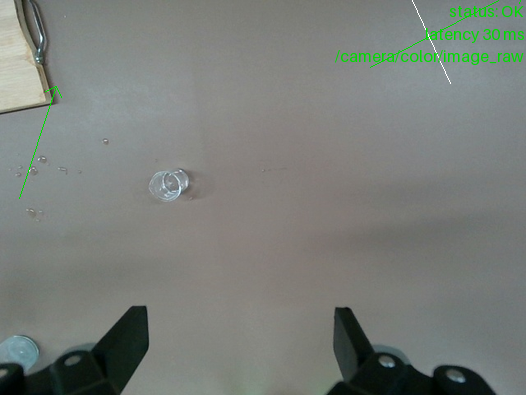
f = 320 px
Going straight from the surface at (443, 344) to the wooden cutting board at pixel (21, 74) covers 888 millimetres.
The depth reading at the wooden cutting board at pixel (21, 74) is 499 millimetres.
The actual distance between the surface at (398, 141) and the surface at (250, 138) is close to 251 millimetres.
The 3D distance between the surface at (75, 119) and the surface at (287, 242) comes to 420 millimetres.
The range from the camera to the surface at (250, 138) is 536 millimetres.
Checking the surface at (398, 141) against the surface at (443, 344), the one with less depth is the surface at (398, 141).
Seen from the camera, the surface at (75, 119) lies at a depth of 532 millimetres.
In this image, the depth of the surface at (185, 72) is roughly 514 millimetres.
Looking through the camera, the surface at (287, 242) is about 575 millimetres away.
